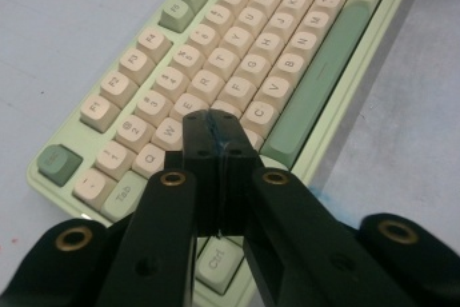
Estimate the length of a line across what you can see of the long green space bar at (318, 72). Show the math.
Real size: about 1.7 cm
Opposite edges: (309, 67), (336, 82)
Size in pixels = sqrt((336 - 309)^2 + (82 - 67)^2) = 31 px
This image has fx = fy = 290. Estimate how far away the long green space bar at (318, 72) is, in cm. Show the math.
Depth = focal length * real size / size in pixels = 290 * 1.7 / 31 = 15.9 cm
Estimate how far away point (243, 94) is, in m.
0.164
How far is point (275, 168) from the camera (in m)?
0.084
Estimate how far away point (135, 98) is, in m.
0.177
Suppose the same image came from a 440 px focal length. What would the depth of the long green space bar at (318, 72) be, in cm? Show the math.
Depth = focal length * real size / size in pixels = 440 * 1.7 / 31 = 24.1 cm
